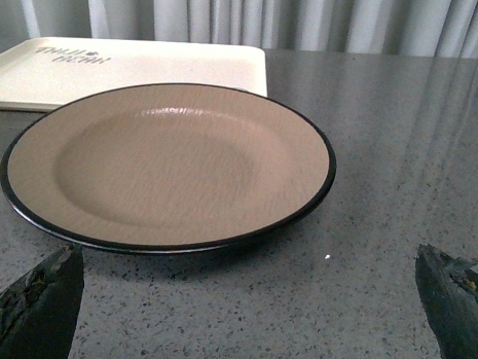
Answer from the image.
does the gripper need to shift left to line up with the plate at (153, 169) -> Yep
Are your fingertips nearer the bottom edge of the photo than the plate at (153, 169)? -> Yep.
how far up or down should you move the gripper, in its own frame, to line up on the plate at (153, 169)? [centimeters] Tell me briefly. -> Move 8.8 cm down.
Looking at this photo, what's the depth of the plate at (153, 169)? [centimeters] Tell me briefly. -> The plate at (153, 169) is at a depth of 30.9 cm.
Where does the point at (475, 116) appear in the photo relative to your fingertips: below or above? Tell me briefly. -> The point at (475, 116) appears above the fingertips in the photo.
